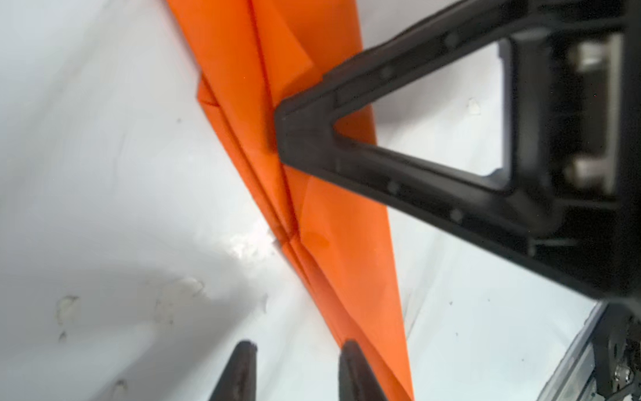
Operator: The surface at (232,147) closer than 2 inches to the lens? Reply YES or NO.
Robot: NO
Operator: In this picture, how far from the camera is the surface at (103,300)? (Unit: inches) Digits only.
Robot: 3.5
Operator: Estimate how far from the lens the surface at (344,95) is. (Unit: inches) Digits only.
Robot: 3.7
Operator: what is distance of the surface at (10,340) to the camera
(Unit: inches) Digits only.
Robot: 3.2
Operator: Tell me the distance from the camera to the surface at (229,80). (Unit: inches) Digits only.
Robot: 3.8
